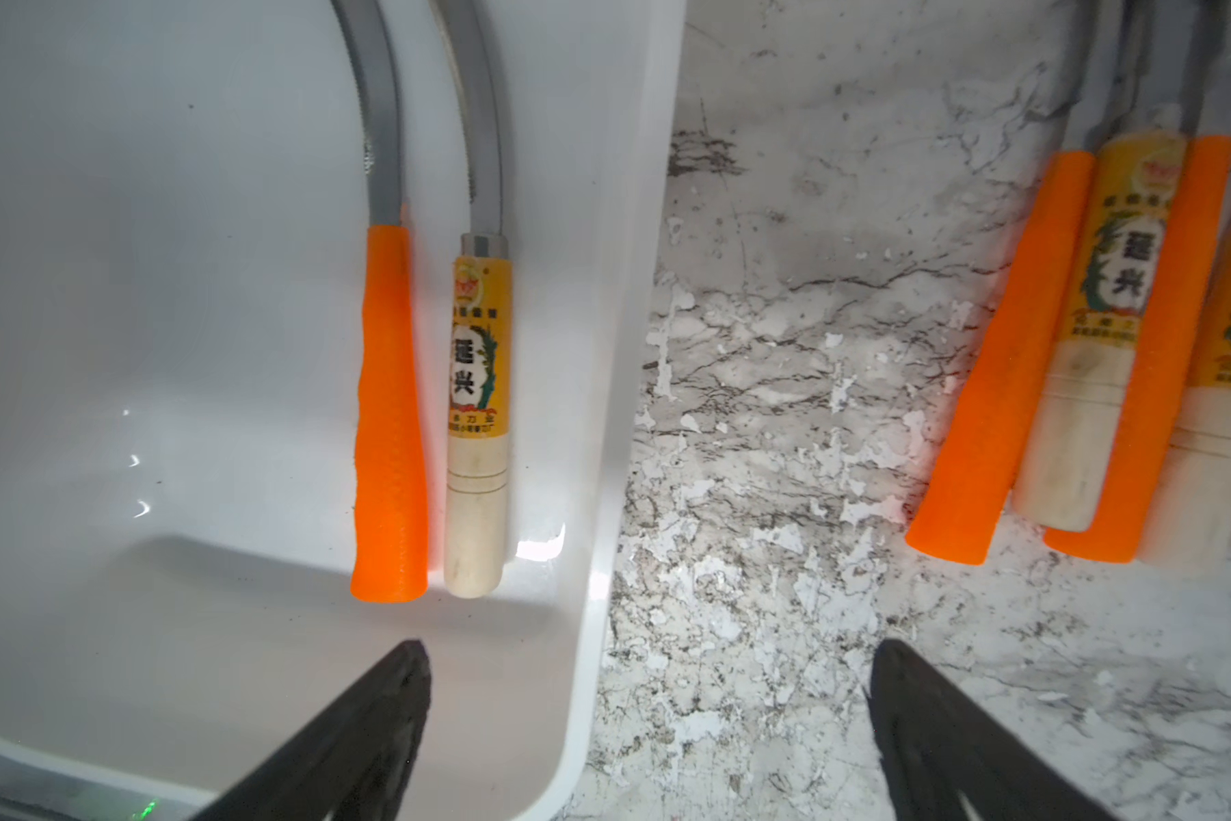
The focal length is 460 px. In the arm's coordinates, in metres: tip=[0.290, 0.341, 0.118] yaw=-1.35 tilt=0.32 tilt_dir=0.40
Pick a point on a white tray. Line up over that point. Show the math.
White tray: at (176, 628)
Going straight down, the gripper lands at: (654, 493)
Error right in the image ≈ -0.190 m
Error up in the image ≈ -0.046 m
Image right, in the arm's axes = (cos(yaw), sin(yaw)) = (cos(-1.35), sin(-1.35)) = (0.219, -0.976)
Image up, in the arm's axes = (-sin(yaw), cos(yaw)) = (0.976, 0.219)
Move = error right × image right + error up × image up = -0.190 × (0.219, -0.976) + (-0.046) × (0.976, 0.219) = (-0.087, 0.175) m
Target = tip + move = (0.290, 0.341) + (-0.087, 0.175) = (0.203, 0.516) m
Distance to move = √((-0.087)² + 0.175²) = 0.195 m
Lined up before the move (within 0.02 m)? 0.195 ≥ 0.02, so no
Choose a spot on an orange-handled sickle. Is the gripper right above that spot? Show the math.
Orange-handled sickle: at (951, 531)
Going straight down, the gripper lands at: (654, 493)
Error right in the image ≈ 0.115 m
Error up in the image ≈ -0.006 m
Image right, in the arm's axes = (cos(yaw), sin(yaw)) = (cos(-1.35), sin(-1.35)) = (0.219, -0.976)
Image up, in the arm's axes = (-sin(yaw), cos(yaw)) = (0.976, 0.219)
Move = error right × image right + error up × image up = 0.115 × (0.219, -0.976) + (-0.006) × (0.976, 0.219) = (0.019, -0.114) m
Target = tip + move = (0.290, 0.341) + (0.019, -0.114) = (0.309, 0.227) m
Distance to move = √(0.019² + (-0.114)²) = 0.116 m
Lined up (within 0.02 m)? 0.116 ≥ 0.02, so no
